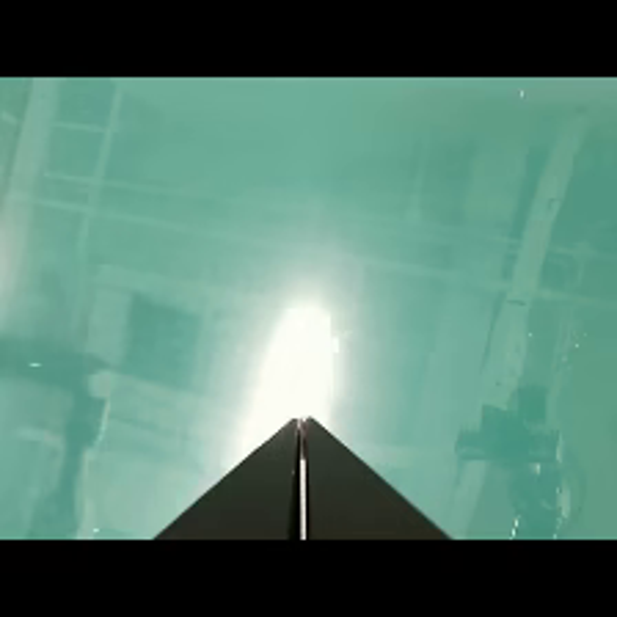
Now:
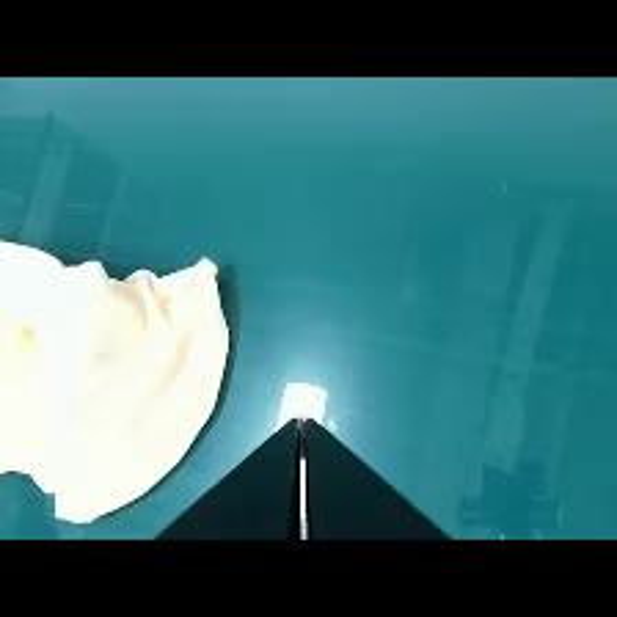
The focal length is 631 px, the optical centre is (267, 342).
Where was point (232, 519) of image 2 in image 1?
on the gripper
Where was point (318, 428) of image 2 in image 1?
on the gripper
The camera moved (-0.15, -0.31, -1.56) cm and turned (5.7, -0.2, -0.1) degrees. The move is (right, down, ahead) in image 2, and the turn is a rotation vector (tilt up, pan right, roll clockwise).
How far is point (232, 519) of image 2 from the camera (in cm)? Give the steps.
Same point in image 1: it moves with the camera, so can't triangulate
Depth ≈ 11.0 cm
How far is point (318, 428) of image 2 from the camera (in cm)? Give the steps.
Same point in image 1: it moves with the camera, so can't triangulate
Depth ≈ 15.9 cm
